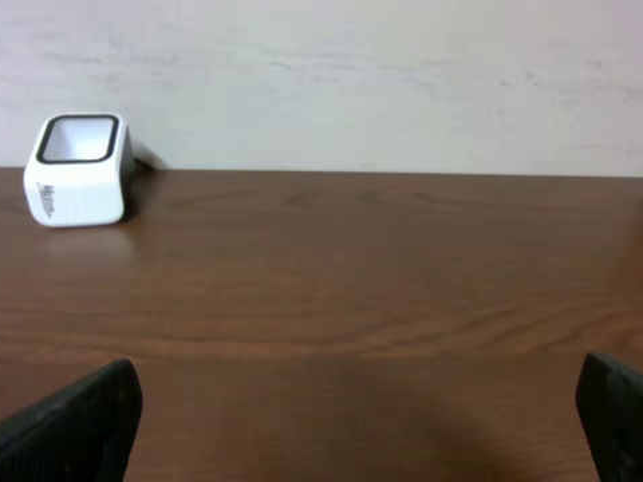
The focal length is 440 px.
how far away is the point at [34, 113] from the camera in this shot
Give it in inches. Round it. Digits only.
22

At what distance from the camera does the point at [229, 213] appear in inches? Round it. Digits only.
20

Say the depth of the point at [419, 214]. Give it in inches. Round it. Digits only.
20

